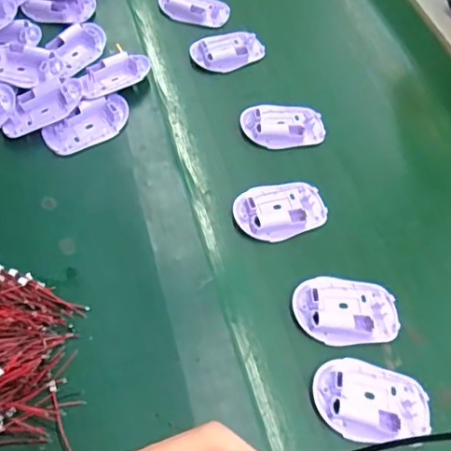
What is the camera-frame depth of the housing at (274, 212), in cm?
55.1
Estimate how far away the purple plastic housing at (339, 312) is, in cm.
49.0
